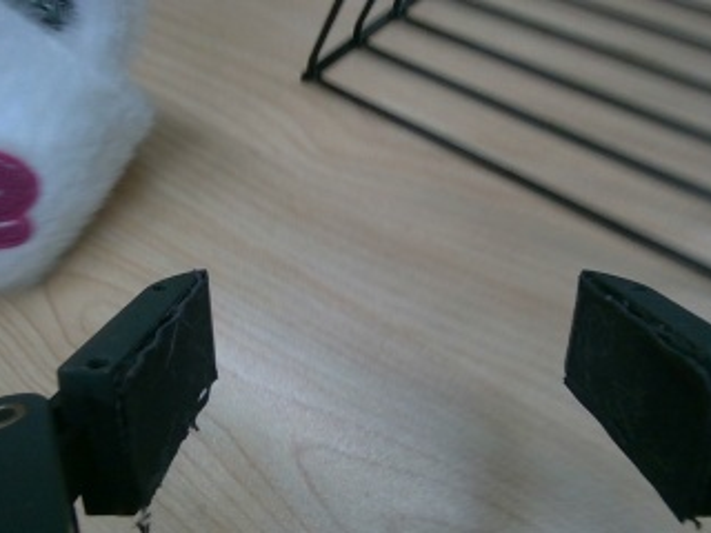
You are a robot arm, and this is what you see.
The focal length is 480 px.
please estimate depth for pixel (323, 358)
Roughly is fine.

The depth is 5 inches.

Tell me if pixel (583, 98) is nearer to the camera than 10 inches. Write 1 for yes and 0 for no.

1

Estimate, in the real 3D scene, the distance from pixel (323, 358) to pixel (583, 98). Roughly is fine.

I get 6 inches.

